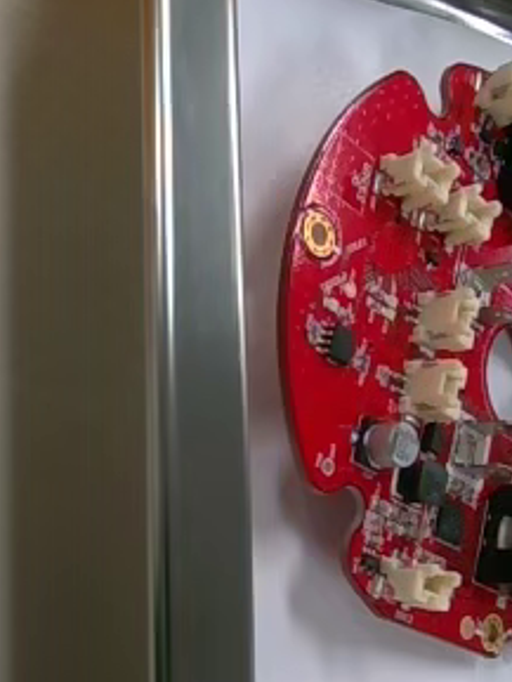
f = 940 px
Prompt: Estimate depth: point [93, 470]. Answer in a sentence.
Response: In this image, the depth of point [93, 470] is roughly 0.121 m.

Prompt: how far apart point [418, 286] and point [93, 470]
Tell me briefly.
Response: Straight-line distance, point [418, 286] to point [93, 470]: 0.062 m.

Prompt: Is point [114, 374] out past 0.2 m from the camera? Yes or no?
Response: no

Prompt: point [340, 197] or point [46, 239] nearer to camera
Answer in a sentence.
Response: For point [340, 197] versus point [46, 239], closer to the camera is point [46, 239].

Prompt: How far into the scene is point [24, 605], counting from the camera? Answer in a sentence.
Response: The z-distance from the camera to point [24, 605] is 0.112 m.

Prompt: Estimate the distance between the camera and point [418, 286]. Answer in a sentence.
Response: The picture puts point [418, 286] at a depth of 0.152 m.

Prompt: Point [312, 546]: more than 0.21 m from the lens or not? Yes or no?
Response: no

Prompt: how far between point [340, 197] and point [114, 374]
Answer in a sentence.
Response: A straight line from point [340, 197] to point [114, 374] would be 0.045 m long.

